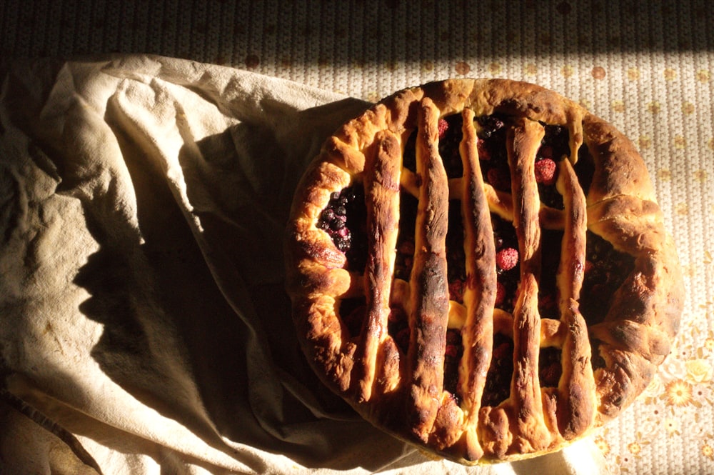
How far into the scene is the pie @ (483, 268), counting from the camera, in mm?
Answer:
Roughly 793 millimeters from the viewpoint.
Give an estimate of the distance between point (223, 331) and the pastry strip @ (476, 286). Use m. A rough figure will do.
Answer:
They're about 0.23 meters apart.
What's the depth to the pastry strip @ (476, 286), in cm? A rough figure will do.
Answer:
Somewhere near 79 centimeters.
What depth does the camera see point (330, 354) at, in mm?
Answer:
I'd estimate 795 millimeters.
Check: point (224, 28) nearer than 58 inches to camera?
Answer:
yep
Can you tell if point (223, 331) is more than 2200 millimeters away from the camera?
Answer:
nope
